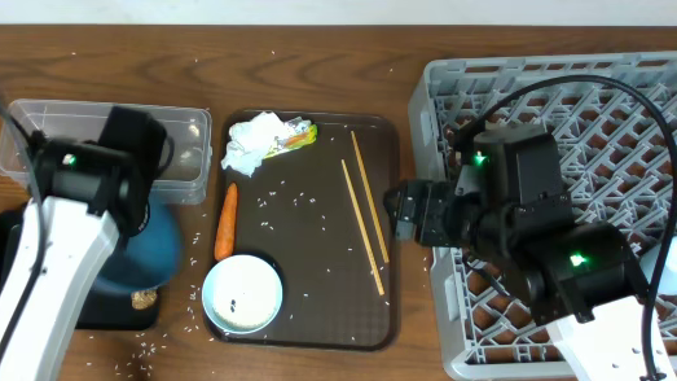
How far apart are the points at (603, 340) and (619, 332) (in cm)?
1.3
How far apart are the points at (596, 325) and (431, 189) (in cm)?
21.3
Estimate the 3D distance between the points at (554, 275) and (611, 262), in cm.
4.5
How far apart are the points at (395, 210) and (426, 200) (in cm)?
7.1
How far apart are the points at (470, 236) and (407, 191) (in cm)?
8.1
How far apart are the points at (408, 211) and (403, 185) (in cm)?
2.7
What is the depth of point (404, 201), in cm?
61.2
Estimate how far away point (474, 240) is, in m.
0.568
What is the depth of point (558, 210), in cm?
48.6
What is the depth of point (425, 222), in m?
0.601
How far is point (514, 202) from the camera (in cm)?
49.1
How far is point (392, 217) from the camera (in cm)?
65.8
